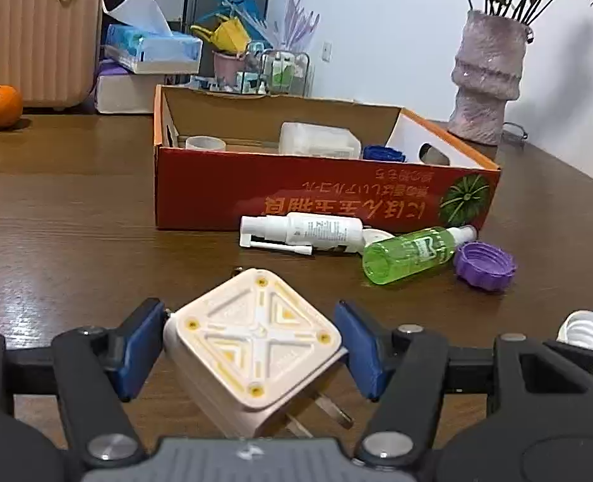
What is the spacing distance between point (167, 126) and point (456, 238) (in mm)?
292

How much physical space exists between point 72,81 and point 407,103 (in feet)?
3.74

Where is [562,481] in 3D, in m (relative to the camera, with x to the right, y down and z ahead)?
(0.037, 0.033, 0.051)

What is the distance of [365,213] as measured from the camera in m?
0.41

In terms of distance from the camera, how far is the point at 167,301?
0.29 m

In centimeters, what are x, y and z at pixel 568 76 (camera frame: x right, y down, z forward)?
(57.0, -31.8, 81.5)

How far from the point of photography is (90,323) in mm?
260

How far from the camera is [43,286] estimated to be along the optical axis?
0.28 meters

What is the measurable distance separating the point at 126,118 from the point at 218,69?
7.945 feet

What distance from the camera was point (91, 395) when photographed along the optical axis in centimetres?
7.3

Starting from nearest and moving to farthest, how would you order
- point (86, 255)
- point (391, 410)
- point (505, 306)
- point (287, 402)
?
point (391, 410)
point (287, 402)
point (86, 255)
point (505, 306)

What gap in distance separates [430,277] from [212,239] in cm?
17.9

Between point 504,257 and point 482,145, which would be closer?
point 504,257

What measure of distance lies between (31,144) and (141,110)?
0.20 m

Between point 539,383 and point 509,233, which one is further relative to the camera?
point 509,233

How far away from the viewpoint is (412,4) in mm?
1383

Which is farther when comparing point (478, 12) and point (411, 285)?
point (478, 12)

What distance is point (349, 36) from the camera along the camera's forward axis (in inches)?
71.98

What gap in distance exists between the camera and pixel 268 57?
2119 mm

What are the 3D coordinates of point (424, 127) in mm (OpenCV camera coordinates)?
(162, -140, 567)

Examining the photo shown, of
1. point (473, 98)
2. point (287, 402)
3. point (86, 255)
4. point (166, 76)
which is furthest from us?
point (473, 98)

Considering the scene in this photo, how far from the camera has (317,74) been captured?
2.14 meters

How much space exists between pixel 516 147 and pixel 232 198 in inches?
27.80
